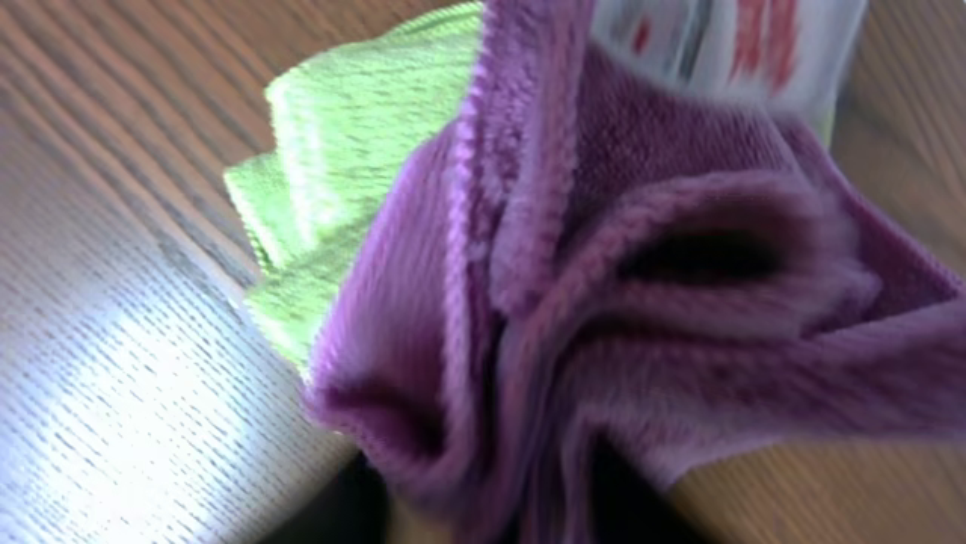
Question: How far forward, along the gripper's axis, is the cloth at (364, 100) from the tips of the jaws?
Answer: Around 2.7 inches forward.

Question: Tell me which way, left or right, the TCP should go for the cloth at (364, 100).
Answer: left

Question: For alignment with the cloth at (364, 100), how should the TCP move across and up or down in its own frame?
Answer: The gripper should go 1.3 inches left and 2.2 inches up.

